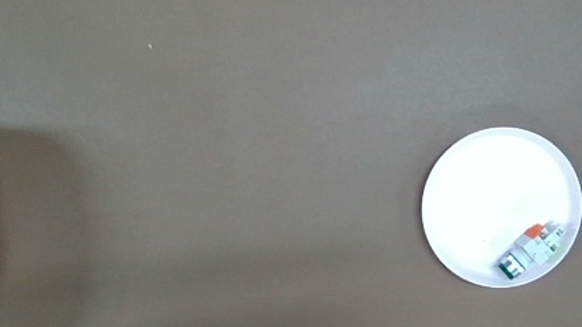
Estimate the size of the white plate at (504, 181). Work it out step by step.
Physical size: about 18.3 cm
Edge pixels: (502, 128), (502, 287)
Size in pixels = 287 - 128 = 159 px
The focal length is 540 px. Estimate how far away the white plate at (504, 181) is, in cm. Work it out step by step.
Distance from the camera = focal length * physical size / size in pixels = 540 * 18.3 / 159 = 62.2 cm
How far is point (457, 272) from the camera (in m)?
0.63
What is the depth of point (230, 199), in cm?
63.9
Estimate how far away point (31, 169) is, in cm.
63.6
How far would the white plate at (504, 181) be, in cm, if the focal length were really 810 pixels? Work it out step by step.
Distance from the camera = focal length * physical size / size in pixels = 810 * 18.3 / 159 = 93.2 cm
